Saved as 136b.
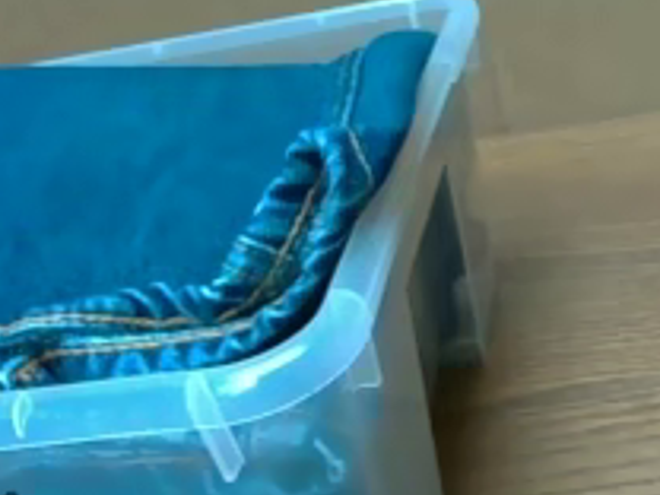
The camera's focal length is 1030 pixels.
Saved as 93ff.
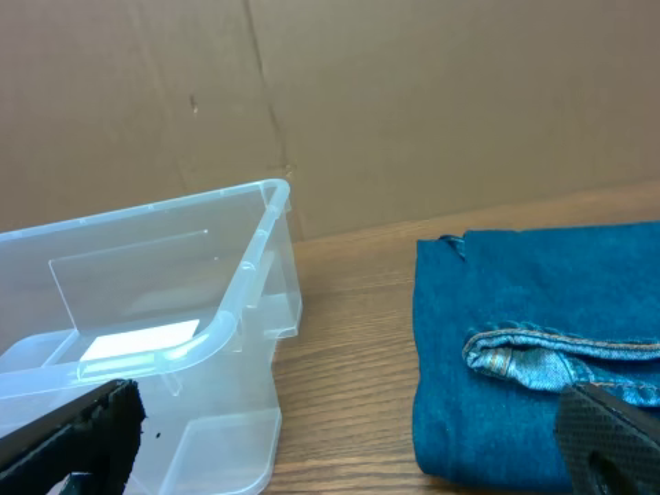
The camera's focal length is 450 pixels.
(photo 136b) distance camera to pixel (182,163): 403 mm.
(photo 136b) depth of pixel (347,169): 265 mm.
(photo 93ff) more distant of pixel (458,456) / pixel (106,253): Pixel (106,253).
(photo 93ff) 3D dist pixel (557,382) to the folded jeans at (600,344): 36 mm.
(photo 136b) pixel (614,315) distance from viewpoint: 432 mm.
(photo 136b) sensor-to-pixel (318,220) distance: 267 mm.
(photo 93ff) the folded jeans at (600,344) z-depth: 255 mm.
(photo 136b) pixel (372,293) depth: 247 mm.
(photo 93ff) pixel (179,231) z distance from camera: 476 mm.
